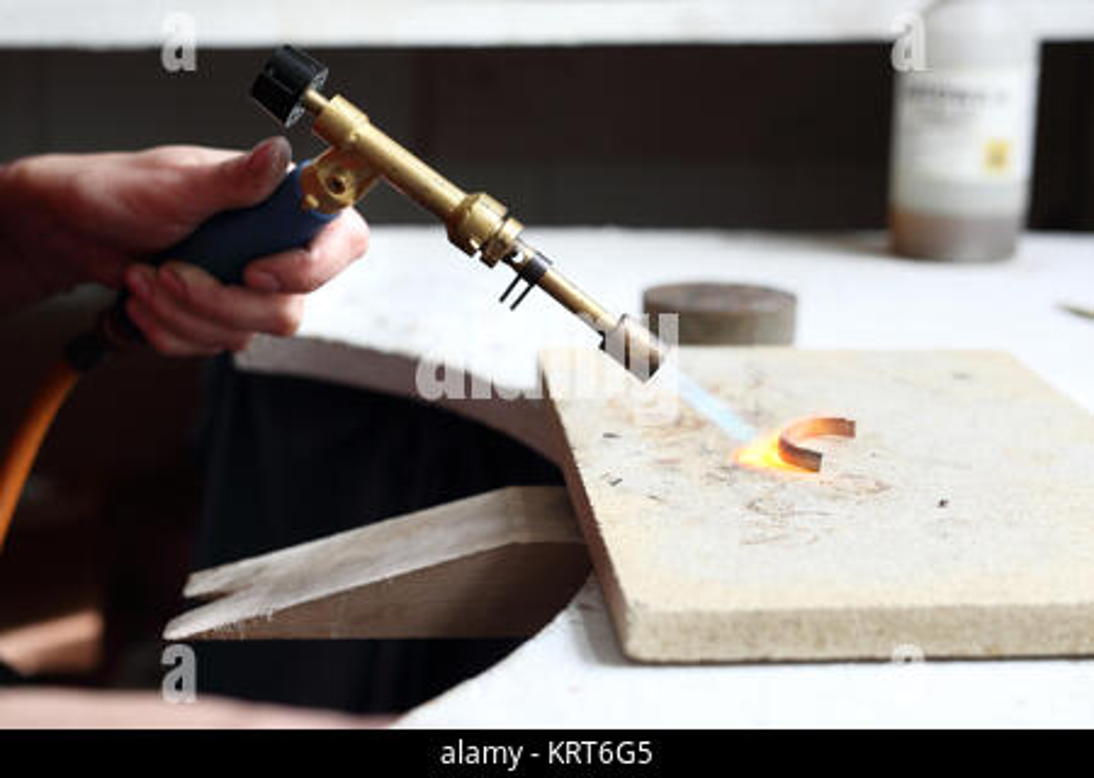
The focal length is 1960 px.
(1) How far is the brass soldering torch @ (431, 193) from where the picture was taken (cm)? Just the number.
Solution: 86.8
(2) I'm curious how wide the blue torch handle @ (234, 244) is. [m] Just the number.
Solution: 0.030
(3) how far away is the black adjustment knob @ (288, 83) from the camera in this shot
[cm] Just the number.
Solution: 86.4
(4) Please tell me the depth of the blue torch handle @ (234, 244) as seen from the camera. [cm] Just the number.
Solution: 101.8
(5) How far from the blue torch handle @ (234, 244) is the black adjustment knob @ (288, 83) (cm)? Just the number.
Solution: 17.1
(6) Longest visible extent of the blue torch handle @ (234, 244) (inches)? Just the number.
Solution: 4.7
